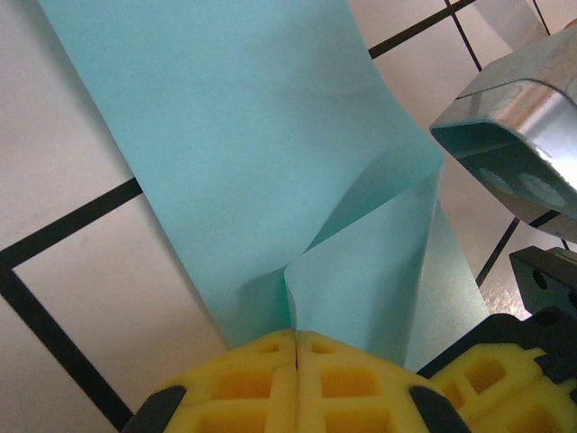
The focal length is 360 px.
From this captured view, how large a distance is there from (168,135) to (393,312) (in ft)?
0.283

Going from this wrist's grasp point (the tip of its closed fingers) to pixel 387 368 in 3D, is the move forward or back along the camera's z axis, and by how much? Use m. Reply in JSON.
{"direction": "back", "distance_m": 0.023}

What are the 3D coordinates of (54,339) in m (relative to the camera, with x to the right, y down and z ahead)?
(-0.046, 0.024, 0.070)

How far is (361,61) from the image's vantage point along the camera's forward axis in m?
0.130

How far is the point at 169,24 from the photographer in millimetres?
93

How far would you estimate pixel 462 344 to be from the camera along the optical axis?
0.105 metres

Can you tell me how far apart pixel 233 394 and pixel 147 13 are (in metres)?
0.094

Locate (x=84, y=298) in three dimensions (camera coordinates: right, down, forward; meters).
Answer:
(-0.042, 0.017, 0.074)

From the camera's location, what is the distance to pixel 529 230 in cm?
17.5

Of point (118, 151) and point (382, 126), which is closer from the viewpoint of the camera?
point (118, 151)

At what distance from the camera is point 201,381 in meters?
0.066

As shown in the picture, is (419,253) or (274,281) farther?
(419,253)

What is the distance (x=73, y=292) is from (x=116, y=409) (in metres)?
0.026

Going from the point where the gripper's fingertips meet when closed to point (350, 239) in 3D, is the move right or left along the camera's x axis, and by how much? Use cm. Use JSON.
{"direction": "right", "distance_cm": 1.8}

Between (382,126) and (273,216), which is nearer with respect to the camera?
(273,216)

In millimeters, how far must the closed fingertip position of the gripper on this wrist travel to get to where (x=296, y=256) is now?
24

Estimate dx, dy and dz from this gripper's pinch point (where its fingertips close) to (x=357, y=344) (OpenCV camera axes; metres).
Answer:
(0.020, 0.003, 0.012)

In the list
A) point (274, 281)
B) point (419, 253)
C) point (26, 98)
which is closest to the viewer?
point (26, 98)

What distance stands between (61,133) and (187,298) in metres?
0.046

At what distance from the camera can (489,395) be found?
86mm

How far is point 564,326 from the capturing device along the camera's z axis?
0.298 ft

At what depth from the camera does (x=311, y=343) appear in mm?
82

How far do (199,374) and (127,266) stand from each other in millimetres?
29

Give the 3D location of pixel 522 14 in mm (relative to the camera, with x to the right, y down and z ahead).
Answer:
(141, -122, 211)

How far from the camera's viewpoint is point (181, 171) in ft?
0.291

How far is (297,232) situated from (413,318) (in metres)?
0.053

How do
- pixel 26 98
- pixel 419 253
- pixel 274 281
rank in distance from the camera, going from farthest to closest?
pixel 419 253, pixel 274 281, pixel 26 98
